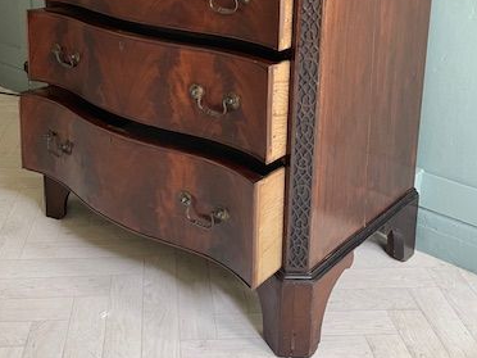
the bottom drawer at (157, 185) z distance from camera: 199.1 centimetres
